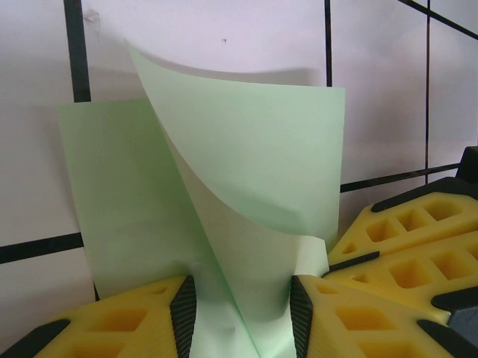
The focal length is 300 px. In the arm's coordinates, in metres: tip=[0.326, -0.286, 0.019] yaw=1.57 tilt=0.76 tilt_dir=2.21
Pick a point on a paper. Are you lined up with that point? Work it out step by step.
Paper: pixel (256, 148)
Where the gripper would land, going straight down: (236, 285)
Offset right in the picture ≈ 0.012 m
Offset up in the picture ≈ 0.045 m
Picture right, in the arm's axes = (cos(yaw), sin(yaw)) = (cos(1.57), sin(1.57)) = (0.001, 1.000)
Picture up, in the arm's axes = (-sin(yaw), cos(yaw)) = (-1.000, 0.001)
Move = offset right × picture right + offset up × picture up = 0.012 × (0.001, 1.000) + 0.045 × (-1.000, 0.001) = (-0.045, 0.012) m
Goal = tip + move = (0.326, -0.286) + (-0.045, 0.012) = (0.281, -0.274) m
Length of the move = √((-0.045)² + 0.012²) = 0.047 m
Lined up (within 0.02 m)? 0.047 ≥ 0.02, so no
